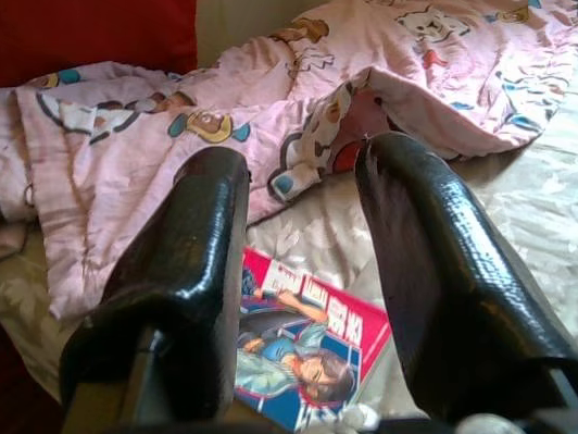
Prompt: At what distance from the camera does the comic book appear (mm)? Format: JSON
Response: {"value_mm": 424}

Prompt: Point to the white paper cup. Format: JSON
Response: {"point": null}

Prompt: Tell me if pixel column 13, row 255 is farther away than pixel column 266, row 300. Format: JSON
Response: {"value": true}

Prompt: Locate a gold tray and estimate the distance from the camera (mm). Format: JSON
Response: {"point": null, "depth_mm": null}

